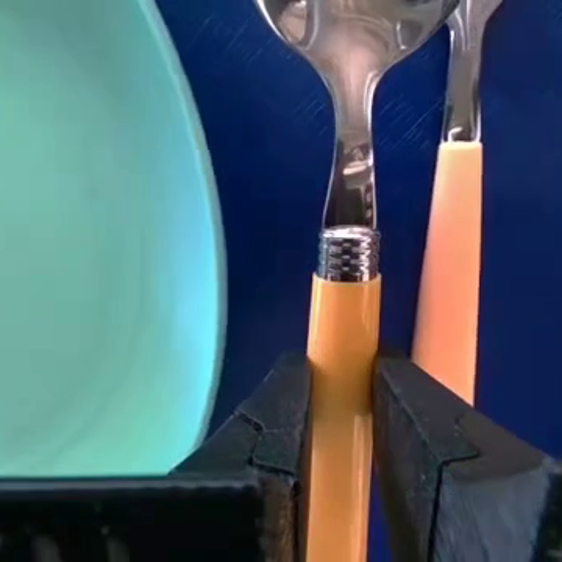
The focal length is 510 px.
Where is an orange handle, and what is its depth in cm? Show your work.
Pixel: (444, 352)
Edge pixels: (424, 270), (480, 273)
Size in pixels = √((480 - 424)² + (273 - 270)²) = 56 px
Physical size ≈ 1.6 cm
Distance from the camera = focal length · physical size / size in pixels = 510 · 1.6 / 56 = 14.6 cm
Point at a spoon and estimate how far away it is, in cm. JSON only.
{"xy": [353, 36], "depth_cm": 9.0}
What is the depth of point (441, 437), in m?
0.068
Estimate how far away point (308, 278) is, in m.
0.152
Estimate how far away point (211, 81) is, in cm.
13.7
